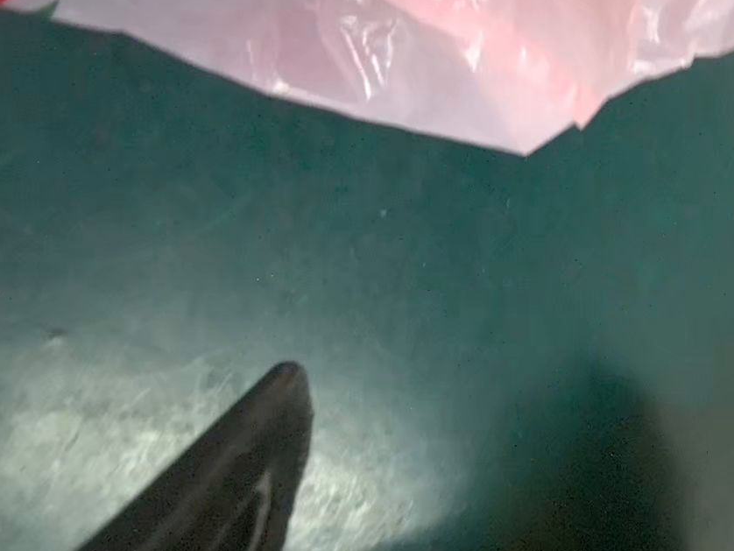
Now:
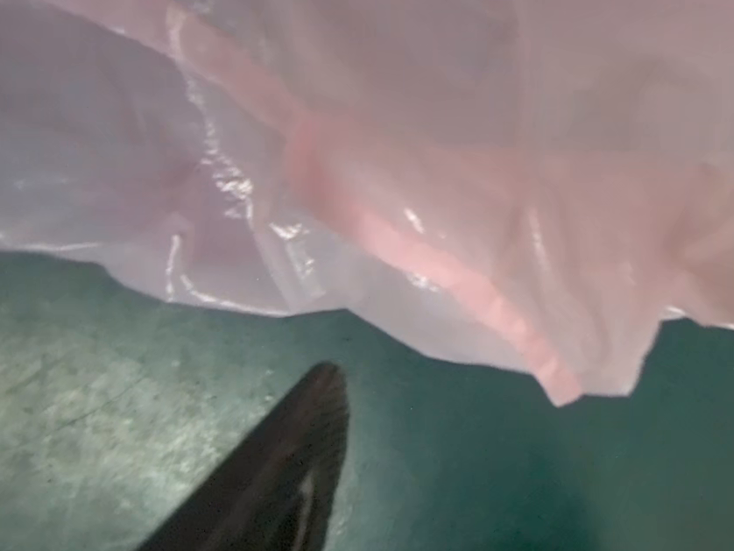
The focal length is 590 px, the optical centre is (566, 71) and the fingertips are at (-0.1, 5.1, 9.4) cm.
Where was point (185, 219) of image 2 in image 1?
[270, 19]
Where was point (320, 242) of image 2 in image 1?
[377, 31]
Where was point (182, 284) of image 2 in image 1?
[276, 81]
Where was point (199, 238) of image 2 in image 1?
[281, 39]
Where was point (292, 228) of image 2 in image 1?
[353, 17]
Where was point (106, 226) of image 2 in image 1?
[217, 25]
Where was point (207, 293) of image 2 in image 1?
[295, 87]
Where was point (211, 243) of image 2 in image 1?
[291, 44]
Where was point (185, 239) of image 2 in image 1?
[271, 40]
